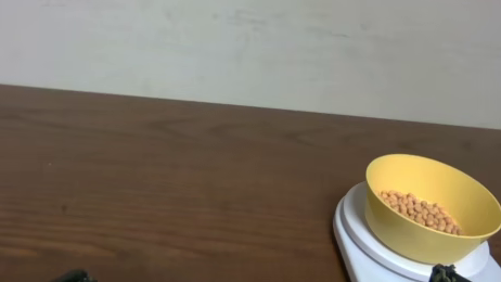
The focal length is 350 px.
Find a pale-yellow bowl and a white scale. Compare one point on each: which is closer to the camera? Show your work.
Pale-yellow bowl: pixel (412, 174), depth: about 36.5 cm
White scale: pixel (388, 277), depth: about 29.7 cm
Depths: 29.7 < 36.5
Closer: white scale
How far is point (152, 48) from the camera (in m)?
0.55
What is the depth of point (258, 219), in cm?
36.6
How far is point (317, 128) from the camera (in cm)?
58.2
